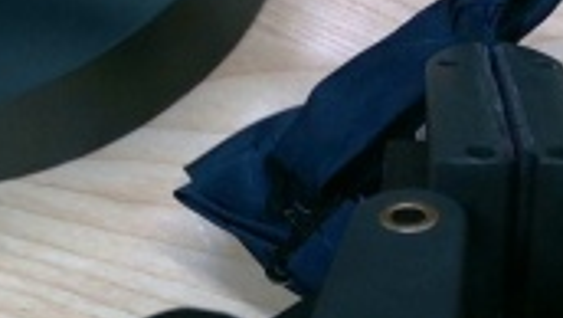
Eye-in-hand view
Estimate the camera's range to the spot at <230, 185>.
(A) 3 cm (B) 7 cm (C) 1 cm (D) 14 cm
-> (D)
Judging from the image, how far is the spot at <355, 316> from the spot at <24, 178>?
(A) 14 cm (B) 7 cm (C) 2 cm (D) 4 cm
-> (A)
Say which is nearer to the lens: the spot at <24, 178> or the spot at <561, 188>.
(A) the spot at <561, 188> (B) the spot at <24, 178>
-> (A)
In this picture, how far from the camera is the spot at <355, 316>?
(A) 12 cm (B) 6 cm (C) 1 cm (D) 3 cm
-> (B)
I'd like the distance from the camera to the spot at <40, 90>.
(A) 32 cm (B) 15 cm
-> (B)
